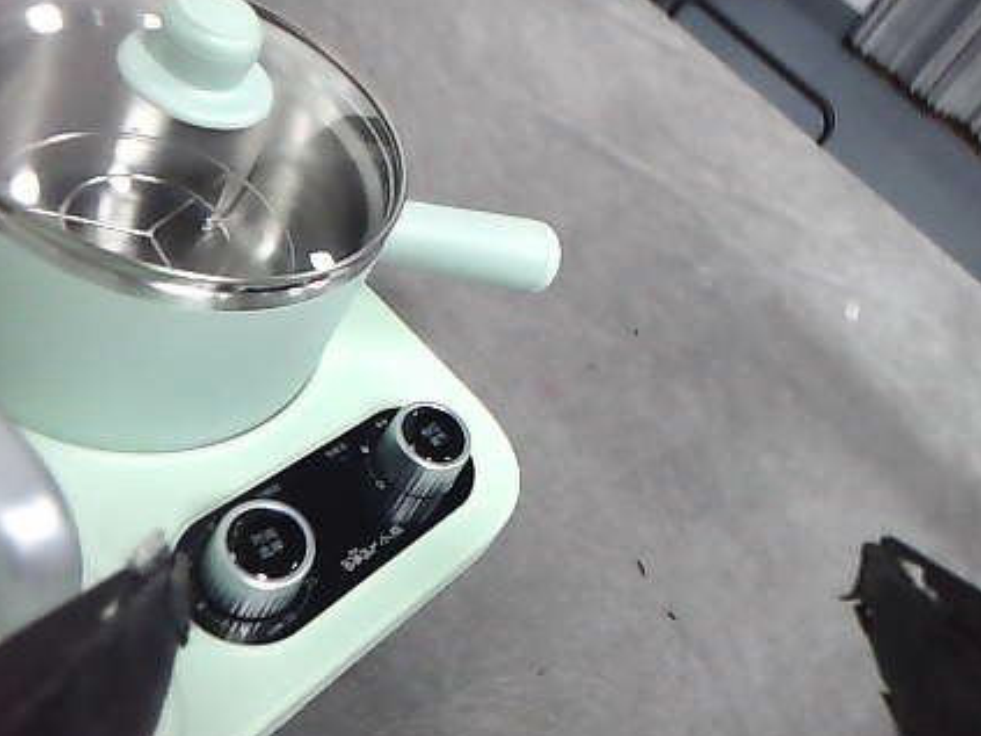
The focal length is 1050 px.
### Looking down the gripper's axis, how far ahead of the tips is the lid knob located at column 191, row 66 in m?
0.233 m or so.

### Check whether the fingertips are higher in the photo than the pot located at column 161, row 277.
No.

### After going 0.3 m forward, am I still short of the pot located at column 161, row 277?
no

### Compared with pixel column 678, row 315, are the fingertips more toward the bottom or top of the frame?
The fingertips are nearer the bottom of the frame than pixel column 678, row 315.

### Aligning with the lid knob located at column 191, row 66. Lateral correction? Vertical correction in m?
The offset is 0.106 m to the left and 0.031 m up.

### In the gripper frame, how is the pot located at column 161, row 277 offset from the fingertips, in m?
Using the gripper's own axes, the move from the fingertips to the pot located at column 161, row 277 is 0.107 m to the left, 0.024 m down and 0.186 m forward.

